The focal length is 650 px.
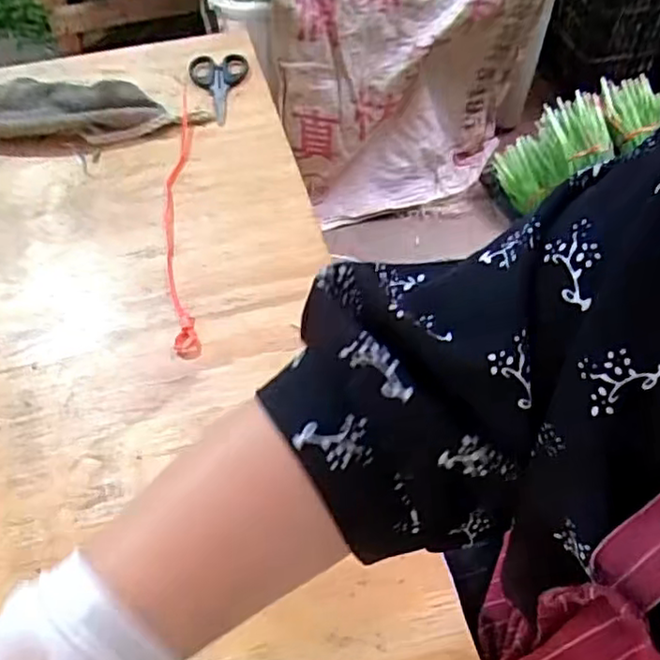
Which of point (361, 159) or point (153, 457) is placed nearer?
point (153, 457)

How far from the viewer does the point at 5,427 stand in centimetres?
47.1

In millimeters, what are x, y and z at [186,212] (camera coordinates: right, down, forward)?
(-130, -105, 617)

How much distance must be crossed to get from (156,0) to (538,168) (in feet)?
3.332

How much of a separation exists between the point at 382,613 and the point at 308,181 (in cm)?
111.0

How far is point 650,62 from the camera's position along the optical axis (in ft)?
5.435

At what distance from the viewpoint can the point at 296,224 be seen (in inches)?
23.69

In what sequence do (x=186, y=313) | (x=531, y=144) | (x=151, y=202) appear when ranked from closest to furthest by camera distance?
1. (x=186, y=313)
2. (x=151, y=202)
3. (x=531, y=144)

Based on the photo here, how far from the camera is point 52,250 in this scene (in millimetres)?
595

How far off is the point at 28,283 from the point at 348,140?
90.5 centimetres

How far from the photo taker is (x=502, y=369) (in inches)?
8.41

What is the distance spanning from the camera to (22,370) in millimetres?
503

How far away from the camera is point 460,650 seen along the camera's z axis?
0.360 meters

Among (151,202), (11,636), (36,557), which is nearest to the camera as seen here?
(11,636)

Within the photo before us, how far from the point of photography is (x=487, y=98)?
1.521 metres

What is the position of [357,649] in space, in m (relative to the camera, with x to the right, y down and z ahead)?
(0.016, 0.187, 0.363)

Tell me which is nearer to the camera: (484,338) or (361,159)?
(484,338)

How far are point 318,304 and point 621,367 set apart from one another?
111 millimetres

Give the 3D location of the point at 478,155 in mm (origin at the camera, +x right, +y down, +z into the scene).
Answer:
(349, -402, 1570)

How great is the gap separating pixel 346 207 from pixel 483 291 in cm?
121.6

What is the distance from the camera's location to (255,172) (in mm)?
648

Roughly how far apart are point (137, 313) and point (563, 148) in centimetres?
106.5

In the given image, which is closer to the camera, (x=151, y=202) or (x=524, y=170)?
(x=151, y=202)
